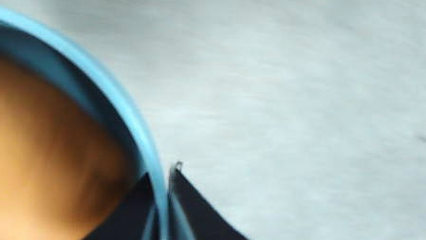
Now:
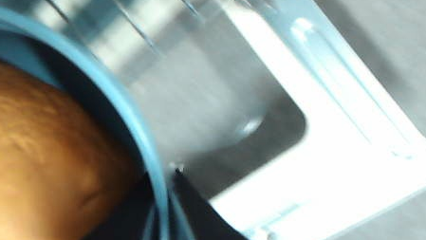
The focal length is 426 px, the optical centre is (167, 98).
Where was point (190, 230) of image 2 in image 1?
on the gripper
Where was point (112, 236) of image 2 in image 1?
on the gripper
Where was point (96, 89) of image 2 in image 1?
moved
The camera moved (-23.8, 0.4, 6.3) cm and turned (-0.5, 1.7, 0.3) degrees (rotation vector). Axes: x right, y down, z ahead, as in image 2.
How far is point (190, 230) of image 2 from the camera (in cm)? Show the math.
Same point in image 1: it moves with the camera, so can't triangulate
Depth ~ 9.2 cm
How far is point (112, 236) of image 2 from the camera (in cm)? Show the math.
Same point in image 1: it moves with the camera, so can't triangulate
Depth ~ 8.9 cm
